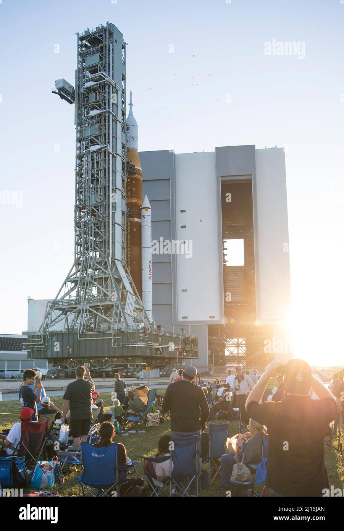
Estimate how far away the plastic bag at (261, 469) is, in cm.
666.8
